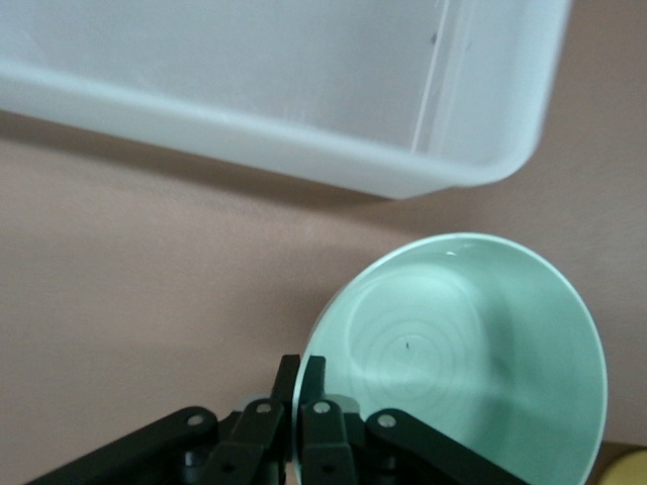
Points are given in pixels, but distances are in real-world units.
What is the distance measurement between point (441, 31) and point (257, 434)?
21.0cm

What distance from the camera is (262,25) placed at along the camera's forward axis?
0.682ft

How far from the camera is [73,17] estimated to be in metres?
0.209

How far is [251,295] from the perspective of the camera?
20.5 centimetres

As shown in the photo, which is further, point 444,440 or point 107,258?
point 107,258

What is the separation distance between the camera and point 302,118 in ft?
0.677

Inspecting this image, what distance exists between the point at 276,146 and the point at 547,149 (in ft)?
0.505

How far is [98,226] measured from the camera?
0.206m

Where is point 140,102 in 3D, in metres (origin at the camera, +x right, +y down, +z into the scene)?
(-0.057, -0.044, 0.118)

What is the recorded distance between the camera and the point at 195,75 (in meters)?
0.208

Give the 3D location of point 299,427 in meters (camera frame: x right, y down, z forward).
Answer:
(-0.008, 0.057, 0.123)

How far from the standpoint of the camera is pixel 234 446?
0.093m

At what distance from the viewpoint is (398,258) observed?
0.160 metres

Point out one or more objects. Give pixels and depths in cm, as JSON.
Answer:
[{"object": "bowl", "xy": [465, 355], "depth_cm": 18.1}]

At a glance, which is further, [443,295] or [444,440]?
[443,295]

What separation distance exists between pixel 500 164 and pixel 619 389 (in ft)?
0.552

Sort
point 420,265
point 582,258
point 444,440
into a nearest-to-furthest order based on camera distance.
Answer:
point 444,440, point 420,265, point 582,258

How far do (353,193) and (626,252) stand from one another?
0.146m
